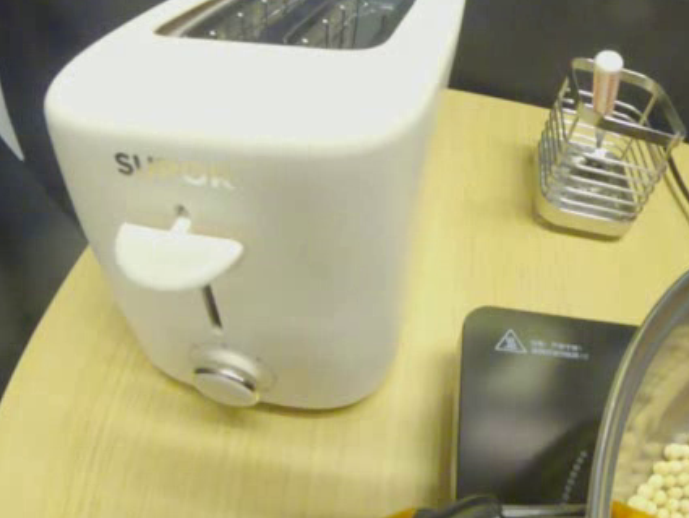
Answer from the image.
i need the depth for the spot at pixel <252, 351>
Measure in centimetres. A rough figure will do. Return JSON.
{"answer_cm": 21}
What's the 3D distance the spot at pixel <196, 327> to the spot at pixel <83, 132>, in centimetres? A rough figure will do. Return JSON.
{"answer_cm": 10}
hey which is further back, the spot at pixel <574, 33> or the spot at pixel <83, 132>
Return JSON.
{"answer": "spot at pixel <574, 33>"}
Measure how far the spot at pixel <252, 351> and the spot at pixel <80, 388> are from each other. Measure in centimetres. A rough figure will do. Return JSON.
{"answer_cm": 13}
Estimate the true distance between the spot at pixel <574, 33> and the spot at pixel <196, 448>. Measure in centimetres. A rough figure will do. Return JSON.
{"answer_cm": 48}
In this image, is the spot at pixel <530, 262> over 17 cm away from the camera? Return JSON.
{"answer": true}
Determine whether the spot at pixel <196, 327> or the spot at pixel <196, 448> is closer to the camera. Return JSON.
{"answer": "spot at pixel <196, 327>"}
